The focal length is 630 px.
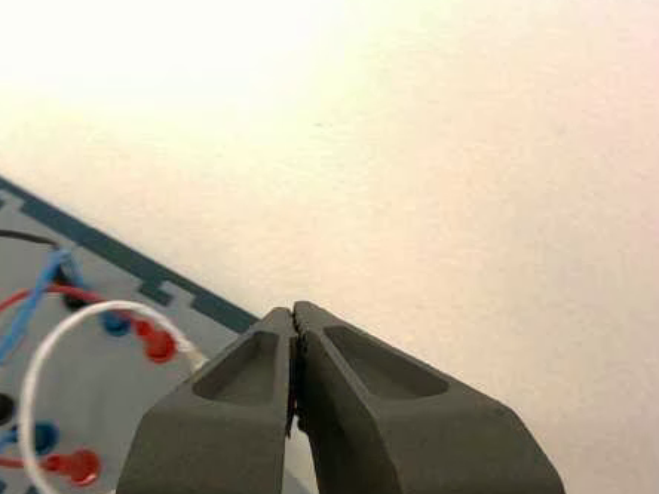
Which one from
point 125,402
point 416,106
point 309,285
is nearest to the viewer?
point 125,402

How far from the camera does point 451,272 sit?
0.372m

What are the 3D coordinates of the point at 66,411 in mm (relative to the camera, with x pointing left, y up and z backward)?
(109, -68, -253)

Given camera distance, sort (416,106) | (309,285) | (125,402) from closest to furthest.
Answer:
1. (125,402)
2. (309,285)
3. (416,106)

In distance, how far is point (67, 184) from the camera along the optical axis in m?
0.383

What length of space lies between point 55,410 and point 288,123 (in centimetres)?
22.8

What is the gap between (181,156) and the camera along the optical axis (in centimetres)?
39.5

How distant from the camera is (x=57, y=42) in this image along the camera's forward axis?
1.375ft

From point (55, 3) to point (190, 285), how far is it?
0.934 ft

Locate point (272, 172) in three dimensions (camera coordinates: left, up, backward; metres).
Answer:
(0.036, 0.047, -0.392)

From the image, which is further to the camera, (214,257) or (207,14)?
(207,14)

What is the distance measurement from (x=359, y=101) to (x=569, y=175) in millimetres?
134

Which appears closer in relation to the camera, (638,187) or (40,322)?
(40,322)

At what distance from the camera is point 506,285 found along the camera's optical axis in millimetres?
370

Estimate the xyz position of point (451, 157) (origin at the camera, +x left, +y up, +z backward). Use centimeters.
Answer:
(-7.4, 5.5, -39.8)

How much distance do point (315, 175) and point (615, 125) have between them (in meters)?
0.188

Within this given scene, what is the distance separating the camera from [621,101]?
0.414 m

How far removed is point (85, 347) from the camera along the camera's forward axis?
263 mm

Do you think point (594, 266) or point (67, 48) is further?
point (67, 48)

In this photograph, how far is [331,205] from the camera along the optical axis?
1.264 feet

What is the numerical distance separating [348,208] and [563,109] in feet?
0.498

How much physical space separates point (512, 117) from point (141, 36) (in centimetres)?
25.5

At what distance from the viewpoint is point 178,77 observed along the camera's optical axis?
1.355 feet
